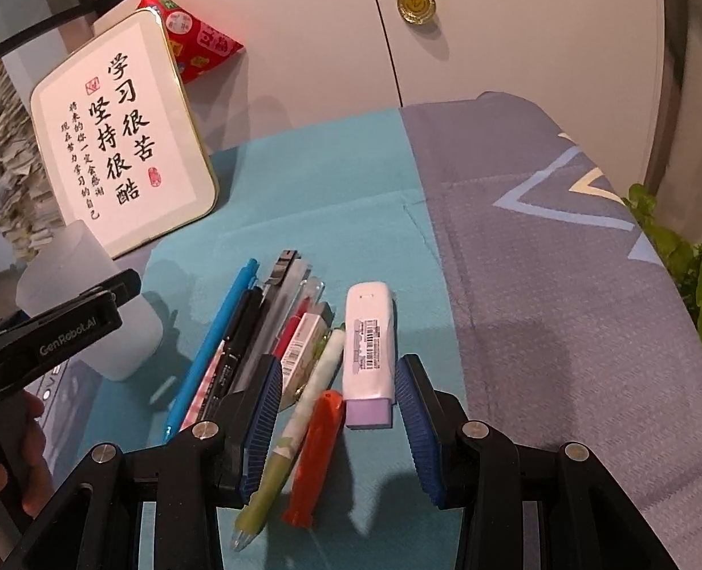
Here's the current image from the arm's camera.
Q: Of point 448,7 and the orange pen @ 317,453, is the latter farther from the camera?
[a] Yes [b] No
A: [b] No
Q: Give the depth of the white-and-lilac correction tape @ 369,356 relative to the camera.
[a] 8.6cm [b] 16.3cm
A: [b] 16.3cm
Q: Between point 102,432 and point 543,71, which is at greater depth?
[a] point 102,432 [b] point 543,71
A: [b] point 543,71
